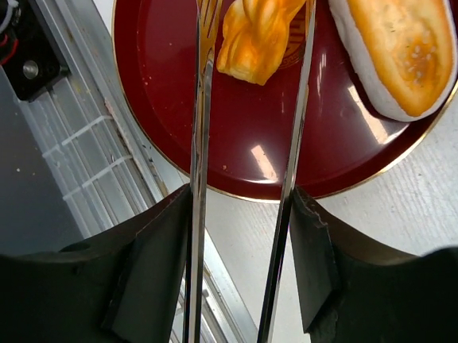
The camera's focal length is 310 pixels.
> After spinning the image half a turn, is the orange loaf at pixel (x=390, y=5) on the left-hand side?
yes
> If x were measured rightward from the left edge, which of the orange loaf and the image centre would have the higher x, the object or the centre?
the object
